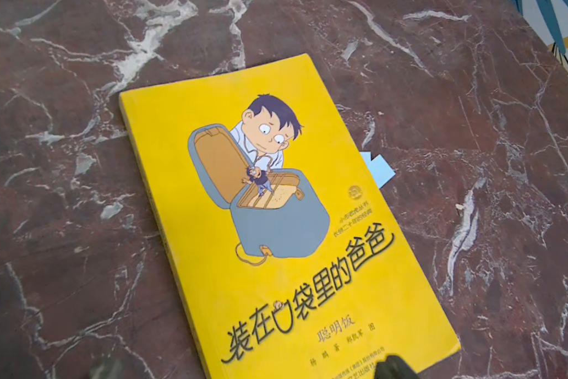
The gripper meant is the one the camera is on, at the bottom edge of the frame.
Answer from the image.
(1) Which way must you shift to be aligned with the yellow cover at column 308, row 294: left or right?
Solution: right
(2) How far in front of the end effector tip, along its axis, is the yellow cover at column 308, row 294? Give it in cm.
Solution: about 10.0 centimetres
